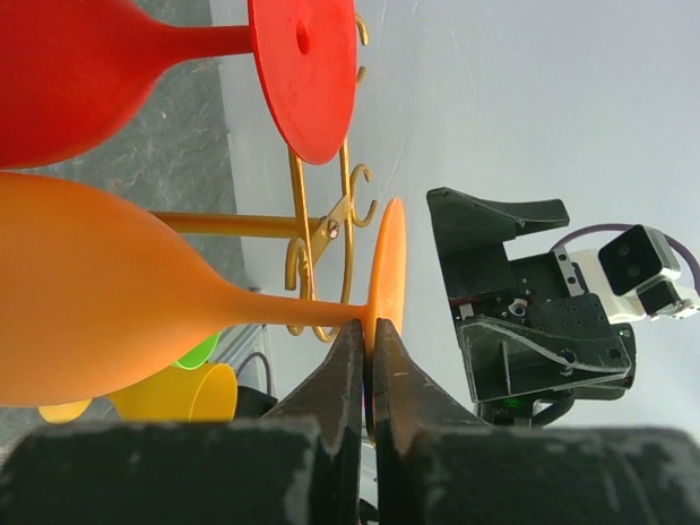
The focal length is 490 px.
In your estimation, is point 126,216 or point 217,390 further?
point 217,390

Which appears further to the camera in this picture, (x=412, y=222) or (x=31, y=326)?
(x=412, y=222)

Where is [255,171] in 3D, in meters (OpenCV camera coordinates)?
(-0.157, -0.152, 0.827)

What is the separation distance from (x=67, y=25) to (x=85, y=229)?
0.062 meters

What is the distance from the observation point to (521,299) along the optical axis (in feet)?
1.172

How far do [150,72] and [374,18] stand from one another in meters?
0.607

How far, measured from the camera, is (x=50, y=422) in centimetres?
49.3

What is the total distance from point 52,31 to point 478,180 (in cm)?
65.6

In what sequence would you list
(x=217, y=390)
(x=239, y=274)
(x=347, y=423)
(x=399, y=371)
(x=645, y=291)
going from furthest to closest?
(x=239, y=274) → (x=217, y=390) → (x=645, y=291) → (x=399, y=371) → (x=347, y=423)

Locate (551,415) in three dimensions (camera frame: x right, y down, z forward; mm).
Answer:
(176, 134, 415)

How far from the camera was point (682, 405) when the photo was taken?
0.788 metres

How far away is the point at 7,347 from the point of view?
0.469ft

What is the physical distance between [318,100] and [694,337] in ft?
2.692

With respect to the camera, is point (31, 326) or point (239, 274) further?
point (239, 274)

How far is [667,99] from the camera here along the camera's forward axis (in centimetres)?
62.9

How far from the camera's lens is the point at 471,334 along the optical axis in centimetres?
26.6

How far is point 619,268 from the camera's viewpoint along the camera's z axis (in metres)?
0.353

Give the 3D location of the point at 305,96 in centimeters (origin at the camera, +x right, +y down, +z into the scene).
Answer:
(-1.4, -5.1, 15.3)

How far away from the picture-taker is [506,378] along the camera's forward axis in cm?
29.9

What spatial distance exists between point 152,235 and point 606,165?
0.690 metres

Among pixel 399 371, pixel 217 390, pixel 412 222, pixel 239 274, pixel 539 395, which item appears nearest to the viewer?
pixel 399 371

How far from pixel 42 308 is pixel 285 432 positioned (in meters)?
0.136

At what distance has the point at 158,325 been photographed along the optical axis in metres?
0.151
